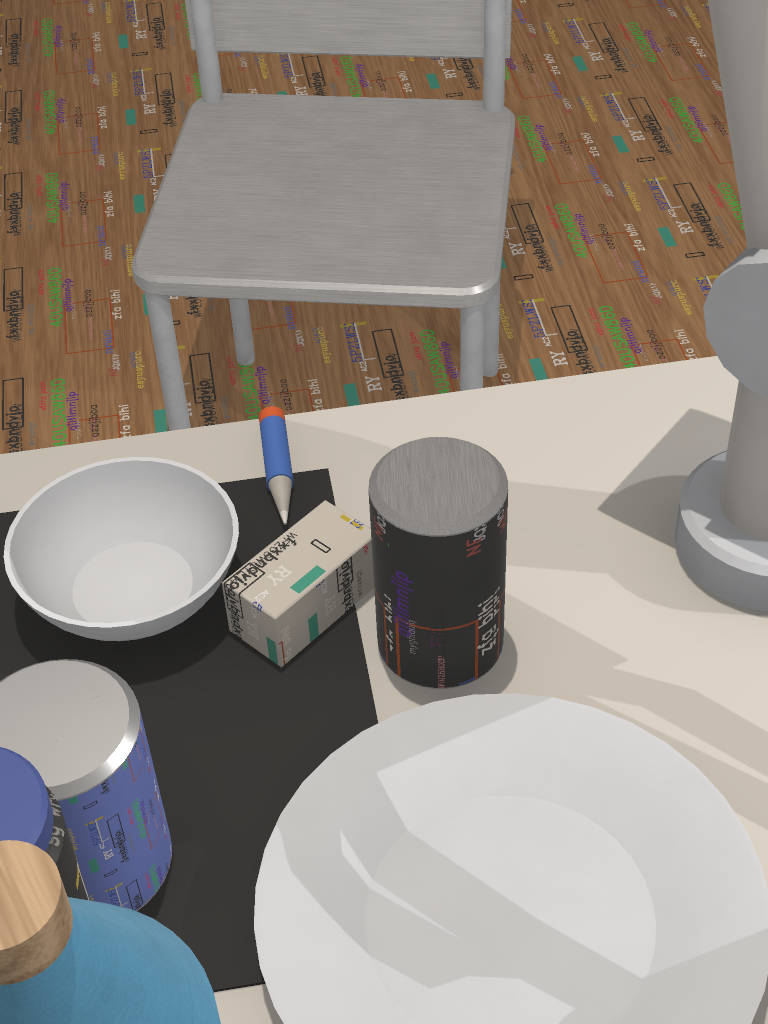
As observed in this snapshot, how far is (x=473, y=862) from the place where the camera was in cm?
72.2

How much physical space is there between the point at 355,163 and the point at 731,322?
132.7 cm

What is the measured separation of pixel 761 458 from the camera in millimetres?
781

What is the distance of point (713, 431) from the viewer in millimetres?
928

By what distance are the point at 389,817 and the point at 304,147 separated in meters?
1.425

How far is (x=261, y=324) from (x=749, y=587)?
1761 mm

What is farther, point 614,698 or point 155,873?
point 614,698

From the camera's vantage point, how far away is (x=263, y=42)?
204.1 cm

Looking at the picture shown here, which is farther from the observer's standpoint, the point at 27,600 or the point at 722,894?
the point at 27,600

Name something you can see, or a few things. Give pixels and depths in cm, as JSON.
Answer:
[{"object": "can", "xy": [93, 772], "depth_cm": 63.6}, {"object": "plate", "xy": [510, 877], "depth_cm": 71.5}]

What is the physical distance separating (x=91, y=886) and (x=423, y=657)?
7.84 inches

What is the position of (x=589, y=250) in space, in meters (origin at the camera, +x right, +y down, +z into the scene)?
(0.343, -0.437, 2.606)

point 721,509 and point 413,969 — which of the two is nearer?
point 413,969

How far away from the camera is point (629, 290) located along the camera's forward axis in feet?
8.290

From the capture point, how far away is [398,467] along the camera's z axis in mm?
740

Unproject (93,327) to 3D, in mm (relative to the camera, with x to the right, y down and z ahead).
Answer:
(-467, -297, 2508)

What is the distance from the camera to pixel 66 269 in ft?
8.595

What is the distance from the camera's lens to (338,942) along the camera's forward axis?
2.265ft
